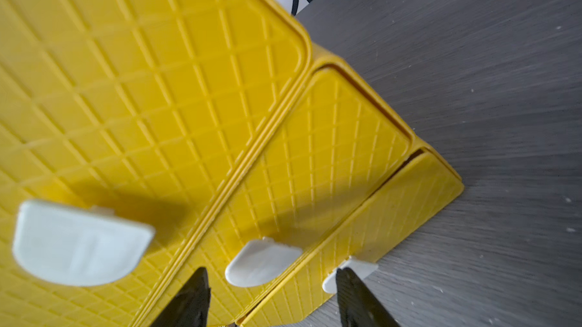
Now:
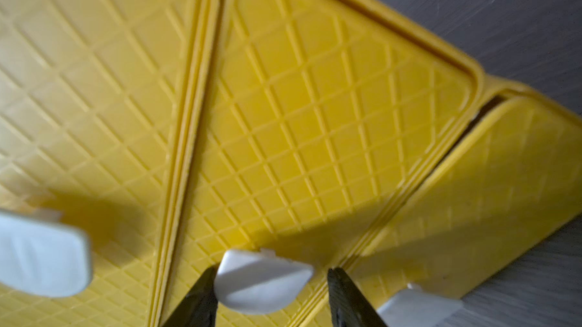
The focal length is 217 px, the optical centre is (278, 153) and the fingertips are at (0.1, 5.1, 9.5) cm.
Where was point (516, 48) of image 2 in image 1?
[419, 104]
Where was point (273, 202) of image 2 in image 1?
[285, 204]
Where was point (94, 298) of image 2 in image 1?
[101, 288]
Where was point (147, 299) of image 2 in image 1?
[155, 283]
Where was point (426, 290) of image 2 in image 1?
[359, 258]
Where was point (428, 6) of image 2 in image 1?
[370, 50]
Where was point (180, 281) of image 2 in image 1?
[188, 266]
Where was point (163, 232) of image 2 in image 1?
[198, 225]
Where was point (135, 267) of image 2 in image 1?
[158, 255]
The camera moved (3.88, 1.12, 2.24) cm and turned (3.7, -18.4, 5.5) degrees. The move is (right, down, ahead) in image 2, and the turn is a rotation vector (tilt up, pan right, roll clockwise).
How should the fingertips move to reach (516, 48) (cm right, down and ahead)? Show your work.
In image 1: (419, 104)
Lens distortion: small
Corrected for the turn = (419, 104) rotated by (-3.7, 18.4, -5.5) degrees = (538, 83)
Disparity in y = 83 − 48 = 35 px
Pixels from centre = 83 − 153 = -70 px
Depth = (focal length × move down − pixels from centre × move ahead) ÷ disparity = (217 × 1.12 − (-70) × 2.24) ÷ 35 = (243.04 − (-156.8)) ÷ 35 = 399.84 ÷ 35 = 11.4 cm
Right of the camera ≈ 12.5 cm
Down from the camera ≈ -5.2 cm
From the fingertips = (right, down, depth) − fingertips = (12.5, -5.2, 11.4) − (0.1, 5.1, 9.5) = (12.4, -10.3, 1.9) cm
Would closing now pinch that exact spot? no
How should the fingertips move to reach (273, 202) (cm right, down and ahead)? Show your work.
In image 1: (285, 204)
Lens distortion: small
Corrected for the turn = (285, 204) rotated by (-3.7, 18.4, -5.5) degrees = (365, 219)
Disparity in x = 365 − 273 = 92 px
Pixels from centre = 365 − 278 = 87 px
Depth = (focal length × move right − pixels from centre × move ahead) ÷ disparity = (217 × 3.88 − 87 × 2.24) ÷ 92 = (841.96 − 194.88) ÷ 92 = 647.08 ÷ 92 = 7.0 cm
Right of the camera = (x − centre x) × depth ÷ focal length = (273 − 278) × 7.0 ÷ 217 = -0.2 cm
Down from the camera = (y − centre y) × depth ÷ focal length = (202 − 153) × 7.0 ÷ 217 = 1.6 cm
From the fingertips = (right, down, depth) − fingertips = (-0.2, 1.6, 7.0) − (0.1, 5.1, 9.5) = (-0.3, -3.5, -2.5) cm
Would closing now pinch that exact spot? no
